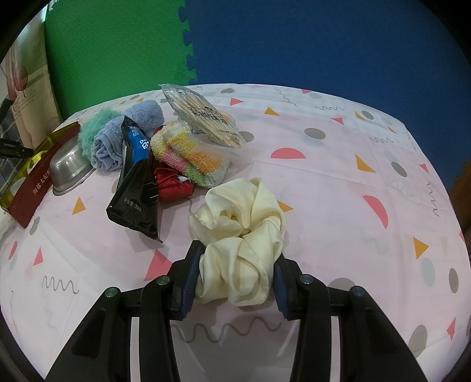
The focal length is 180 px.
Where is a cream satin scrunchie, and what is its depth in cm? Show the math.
Position in the image: (241, 224)
Edge pixels: (205, 245), (283, 238)
Size in pixels = sqrt((283 - 205)^2 + (245 - 238)^2) = 78 px
Physical size ≈ 4.2 cm
Depth = focal length * physical size / size in pixels = 180 * 4.2 / 78 = 9.7 cm
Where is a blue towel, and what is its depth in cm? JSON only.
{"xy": [107, 147], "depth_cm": 15.9}
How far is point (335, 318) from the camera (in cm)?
8.5
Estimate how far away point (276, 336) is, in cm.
8.2
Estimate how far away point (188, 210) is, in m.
0.148
